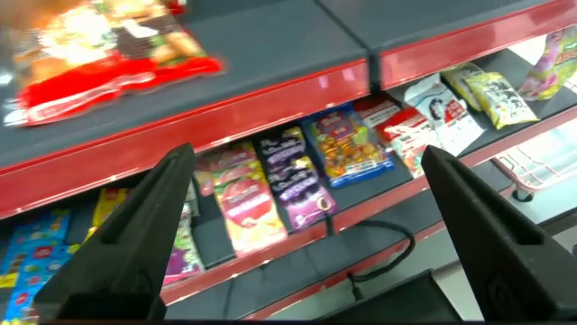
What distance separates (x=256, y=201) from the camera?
2.100 ft

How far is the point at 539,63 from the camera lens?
77.8 centimetres

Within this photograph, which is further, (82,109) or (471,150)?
(471,150)

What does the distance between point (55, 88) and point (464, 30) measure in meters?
0.414

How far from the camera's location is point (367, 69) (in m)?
0.311

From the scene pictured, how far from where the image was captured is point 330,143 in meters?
0.717

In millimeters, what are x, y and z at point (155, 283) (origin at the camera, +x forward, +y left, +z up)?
(89, 40, -34)

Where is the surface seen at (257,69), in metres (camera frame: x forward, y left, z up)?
(0.294, 0.030, 0.099)

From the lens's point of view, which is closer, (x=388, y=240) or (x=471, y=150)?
(x=471, y=150)

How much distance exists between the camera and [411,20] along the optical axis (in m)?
0.339

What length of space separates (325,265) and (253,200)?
0.475 metres

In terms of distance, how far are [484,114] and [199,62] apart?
2.716 ft

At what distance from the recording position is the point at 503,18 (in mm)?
341

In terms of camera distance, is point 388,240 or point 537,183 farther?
point 537,183

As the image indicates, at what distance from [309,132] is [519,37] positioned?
1.480 feet

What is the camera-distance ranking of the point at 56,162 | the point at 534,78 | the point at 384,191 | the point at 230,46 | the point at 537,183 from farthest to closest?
the point at 537,183, the point at 534,78, the point at 384,191, the point at 230,46, the point at 56,162

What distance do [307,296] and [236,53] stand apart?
0.880 m

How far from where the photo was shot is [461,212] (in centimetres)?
10.1

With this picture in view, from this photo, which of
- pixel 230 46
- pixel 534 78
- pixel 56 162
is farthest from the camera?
pixel 534 78

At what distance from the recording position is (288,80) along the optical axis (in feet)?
0.947

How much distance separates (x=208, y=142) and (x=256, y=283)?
77.7 centimetres

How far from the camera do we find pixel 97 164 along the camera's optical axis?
25.2cm

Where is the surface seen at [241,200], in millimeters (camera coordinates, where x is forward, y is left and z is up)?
(636, 100, -69)
